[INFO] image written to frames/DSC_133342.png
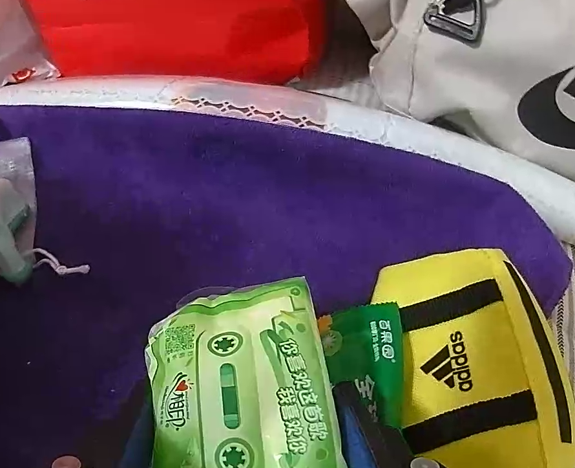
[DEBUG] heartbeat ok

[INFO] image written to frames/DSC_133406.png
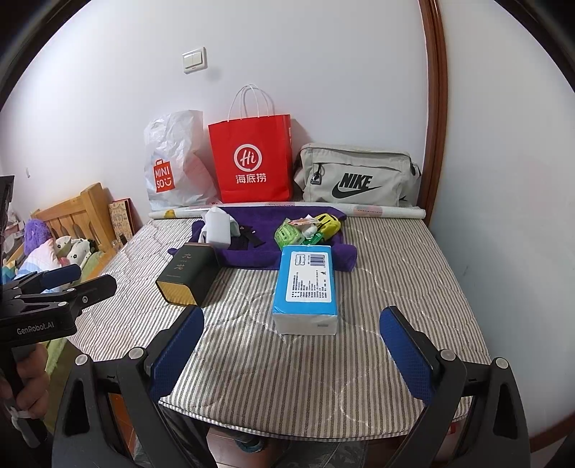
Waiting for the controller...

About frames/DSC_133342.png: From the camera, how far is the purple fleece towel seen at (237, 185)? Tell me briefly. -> Depth: 20.0 cm.
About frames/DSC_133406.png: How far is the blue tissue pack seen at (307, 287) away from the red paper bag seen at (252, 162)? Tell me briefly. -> ~44.6 cm
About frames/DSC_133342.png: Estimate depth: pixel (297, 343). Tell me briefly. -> Roughly 10.7 cm from the viewpoint.
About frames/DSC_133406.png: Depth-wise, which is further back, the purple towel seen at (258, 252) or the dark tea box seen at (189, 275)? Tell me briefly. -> The purple towel is further.
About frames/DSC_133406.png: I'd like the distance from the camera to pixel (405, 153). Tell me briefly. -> Somewhere near 56.3 cm.
